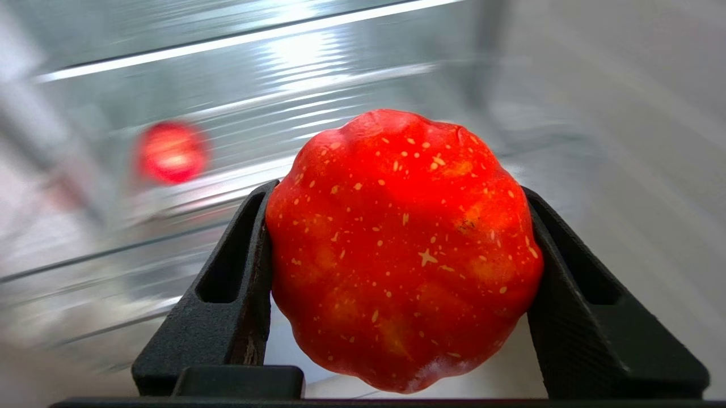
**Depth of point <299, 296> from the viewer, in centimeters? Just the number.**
9

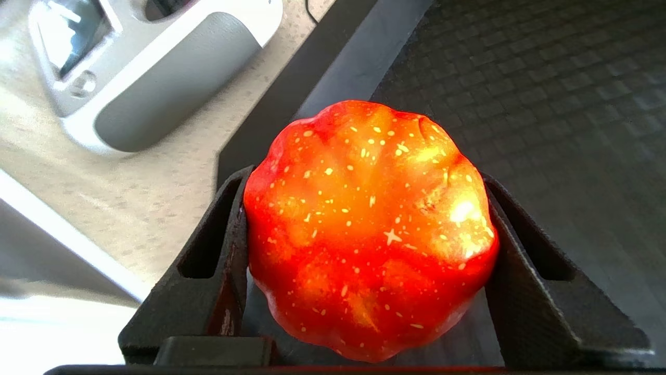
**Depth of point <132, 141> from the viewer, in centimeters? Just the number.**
22

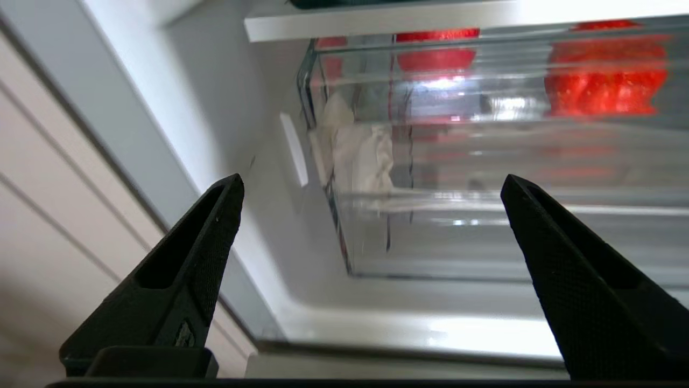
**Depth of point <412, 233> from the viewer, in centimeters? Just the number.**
24

